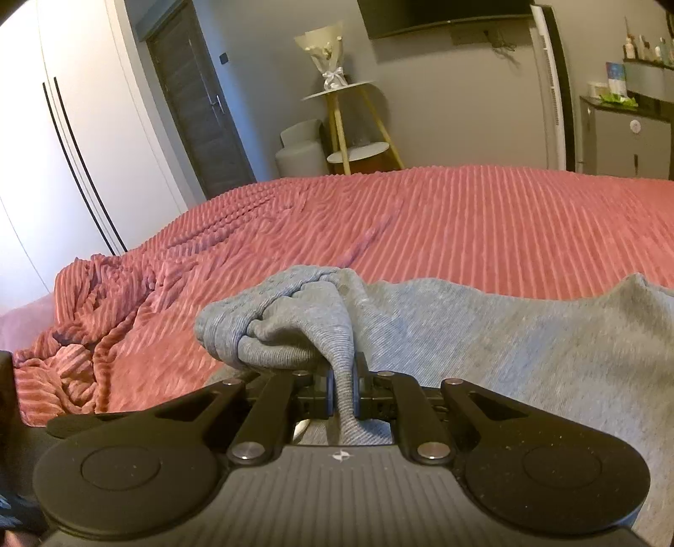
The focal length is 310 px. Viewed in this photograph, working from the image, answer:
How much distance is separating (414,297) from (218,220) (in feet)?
1.610

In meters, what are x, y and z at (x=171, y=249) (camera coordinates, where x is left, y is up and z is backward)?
(0.325, 0.058, -0.534)

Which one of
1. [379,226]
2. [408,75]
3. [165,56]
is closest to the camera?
[379,226]

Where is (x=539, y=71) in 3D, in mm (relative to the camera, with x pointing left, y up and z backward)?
(-1041, 1095, -1113)

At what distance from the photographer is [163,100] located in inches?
88.77

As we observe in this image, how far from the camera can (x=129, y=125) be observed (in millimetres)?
1023

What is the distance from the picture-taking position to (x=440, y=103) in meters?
1.536

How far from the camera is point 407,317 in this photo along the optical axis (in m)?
0.228

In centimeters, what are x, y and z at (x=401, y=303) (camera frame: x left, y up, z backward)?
(-4.6, -1.8, -23.7)

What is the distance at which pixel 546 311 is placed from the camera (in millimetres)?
201

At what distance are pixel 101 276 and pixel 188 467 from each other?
2.045 feet

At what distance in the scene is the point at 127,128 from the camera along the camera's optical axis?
1019 mm

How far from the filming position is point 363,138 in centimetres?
187.8

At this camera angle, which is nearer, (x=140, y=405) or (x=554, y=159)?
(x=140, y=405)

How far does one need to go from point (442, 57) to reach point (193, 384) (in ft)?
6.090

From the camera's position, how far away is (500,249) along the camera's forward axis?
314 millimetres

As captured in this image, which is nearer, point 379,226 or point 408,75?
point 379,226

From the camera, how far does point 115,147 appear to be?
1000 millimetres

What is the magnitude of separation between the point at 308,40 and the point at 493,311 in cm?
175.8

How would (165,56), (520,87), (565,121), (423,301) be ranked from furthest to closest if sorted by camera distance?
(165,56) > (520,87) > (565,121) > (423,301)

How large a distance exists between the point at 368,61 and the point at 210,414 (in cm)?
200.2

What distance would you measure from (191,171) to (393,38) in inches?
86.59

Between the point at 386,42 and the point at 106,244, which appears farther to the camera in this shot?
the point at 386,42
